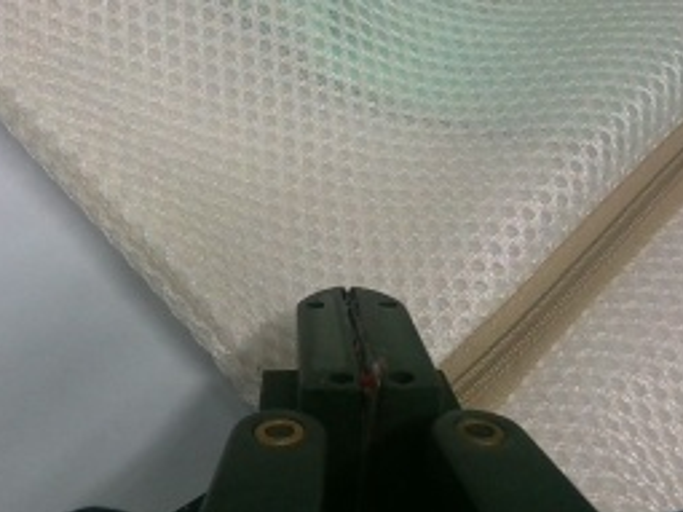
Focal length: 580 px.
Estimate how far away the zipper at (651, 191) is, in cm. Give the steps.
Physical size: about 1.4 cm
Endpoints: (633, 174), (673, 213)
Apparent size = sqrt((673 - 633)^2 + (213 - 174)^2) = 56 px
Distance from the camera = focal length * physical size / apparent size = 580 * 1.4 / 56 = 14.5 cm
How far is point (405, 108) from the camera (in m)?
0.139
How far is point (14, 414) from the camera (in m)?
0.102
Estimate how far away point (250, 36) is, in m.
0.133
